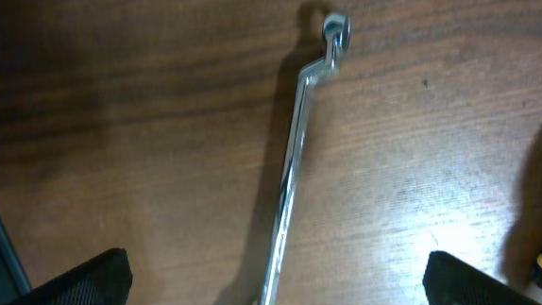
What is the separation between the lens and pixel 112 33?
0.131 metres

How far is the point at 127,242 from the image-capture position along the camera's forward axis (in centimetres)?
15.3

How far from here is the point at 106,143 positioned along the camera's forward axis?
142mm

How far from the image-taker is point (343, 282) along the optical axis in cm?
15.4

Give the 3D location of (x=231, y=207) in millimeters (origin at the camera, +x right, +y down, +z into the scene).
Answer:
(-19, 26, 147)

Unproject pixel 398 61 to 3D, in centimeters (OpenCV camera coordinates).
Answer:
(5.4, -3.9, 13.0)

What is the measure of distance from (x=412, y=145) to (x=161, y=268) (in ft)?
0.445

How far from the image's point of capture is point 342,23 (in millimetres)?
121

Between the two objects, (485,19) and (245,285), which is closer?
(485,19)

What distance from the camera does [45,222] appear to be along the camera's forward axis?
15.2cm

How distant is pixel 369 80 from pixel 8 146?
6.59 inches

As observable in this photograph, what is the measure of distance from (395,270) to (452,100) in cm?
8.6

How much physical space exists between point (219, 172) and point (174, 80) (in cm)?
4.5

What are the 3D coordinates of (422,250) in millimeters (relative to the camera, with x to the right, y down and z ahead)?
(75, 48, 148)

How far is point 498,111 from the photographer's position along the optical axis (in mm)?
133

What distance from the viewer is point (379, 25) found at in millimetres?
127

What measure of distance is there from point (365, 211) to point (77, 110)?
0.461ft

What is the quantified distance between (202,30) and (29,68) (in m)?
0.079

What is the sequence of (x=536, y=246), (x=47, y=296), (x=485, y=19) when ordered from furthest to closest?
(x=536, y=246) > (x=485, y=19) > (x=47, y=296)

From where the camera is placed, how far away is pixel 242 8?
0.418 ft

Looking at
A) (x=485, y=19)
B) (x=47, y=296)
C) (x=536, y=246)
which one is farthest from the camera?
(x=536, y=246)

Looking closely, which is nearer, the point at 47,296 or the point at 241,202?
the point at 47,296
